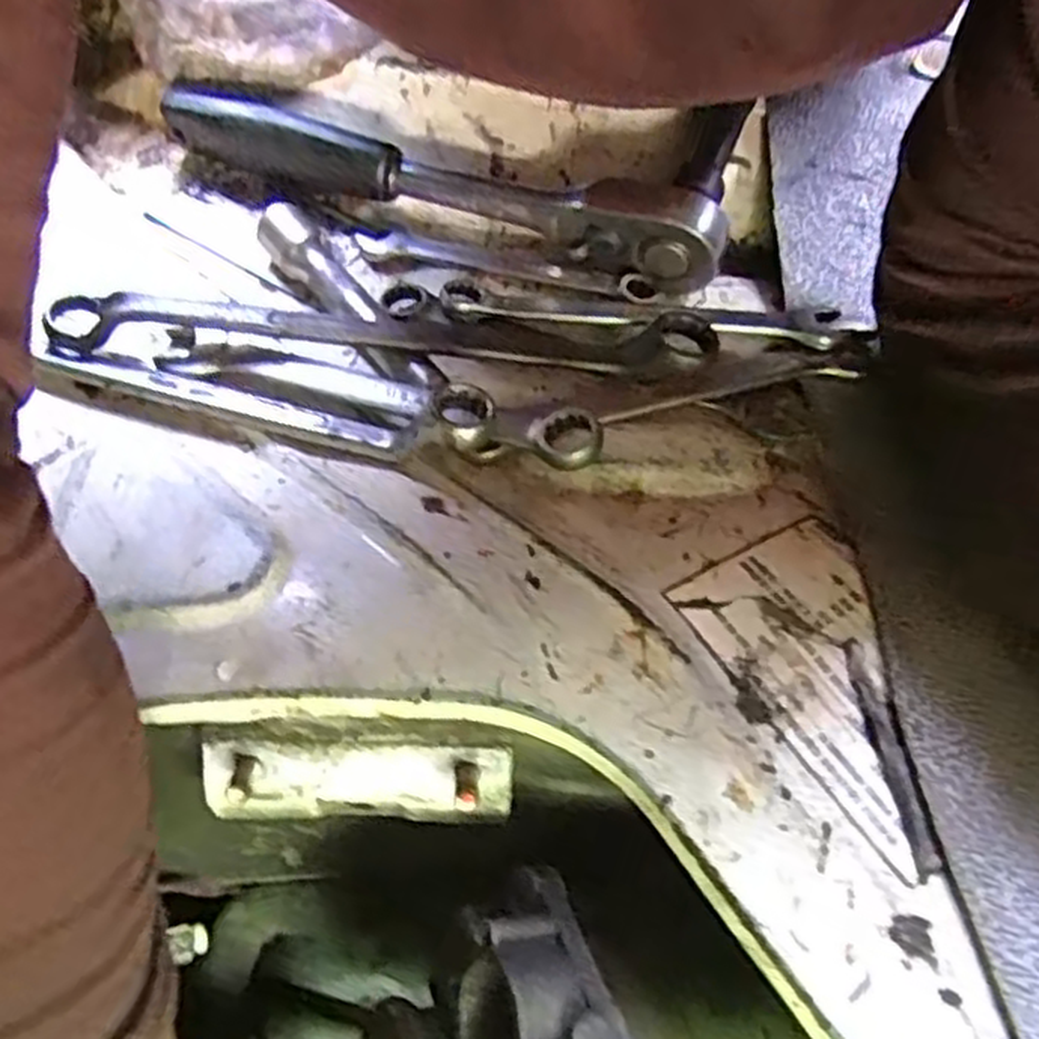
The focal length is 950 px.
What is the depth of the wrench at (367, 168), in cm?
41.2
